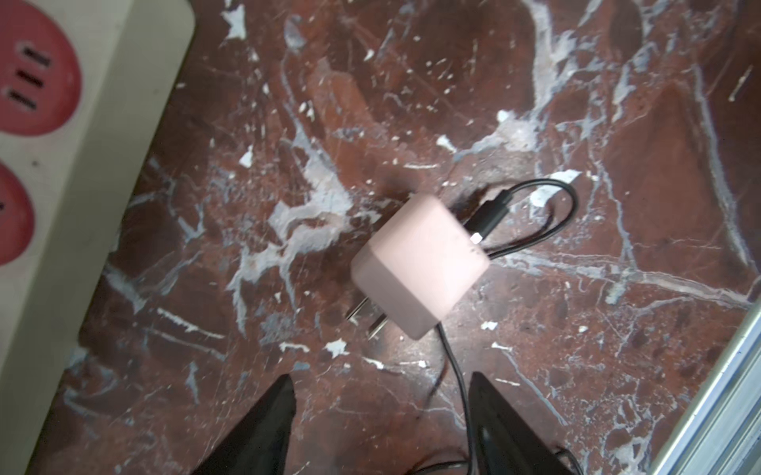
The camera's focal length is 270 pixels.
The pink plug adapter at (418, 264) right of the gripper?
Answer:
Yes.
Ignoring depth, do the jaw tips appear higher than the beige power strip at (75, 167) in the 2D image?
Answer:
No.
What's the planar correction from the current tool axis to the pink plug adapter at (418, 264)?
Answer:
16 millimetres right and 30 millimetres up.
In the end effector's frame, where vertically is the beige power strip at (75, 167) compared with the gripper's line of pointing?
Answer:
68 millimetres up.
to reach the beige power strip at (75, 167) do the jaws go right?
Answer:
No.
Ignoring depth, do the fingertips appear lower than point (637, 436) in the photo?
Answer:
No.
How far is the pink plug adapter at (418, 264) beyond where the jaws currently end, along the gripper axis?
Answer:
Approx. 29 millimetres.
